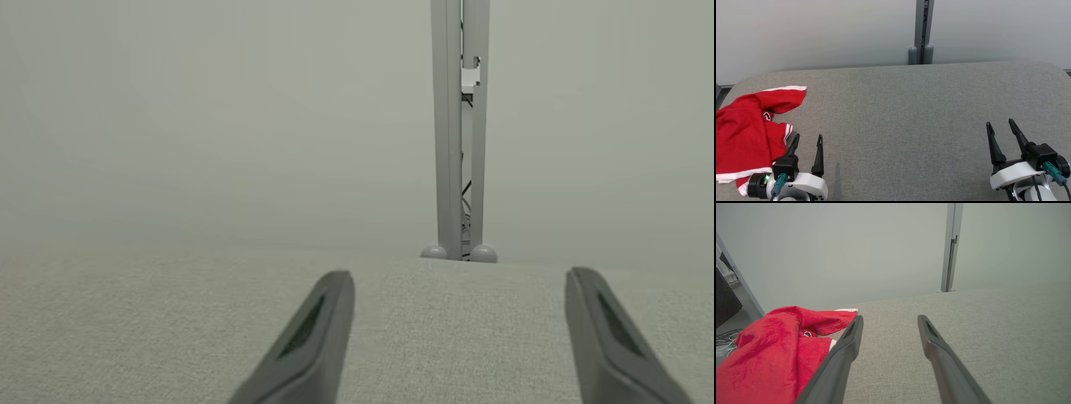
The distance between the lens and the point at (651,51) is 23 inches.
From the camera's viewpoint, the closer of the point at (171,8) and the point at (399,370) is the point at (399,370).
The camera sees the point at (21,347) at a depth of 14 inches.
From the point at (21,347) to the point at (166,111) it is 19 inches.
From the point at (7,91) to the point at (171,8) it is 12 inches.
In this image, the depth of the point at (7,91) is roughly 33 inches.
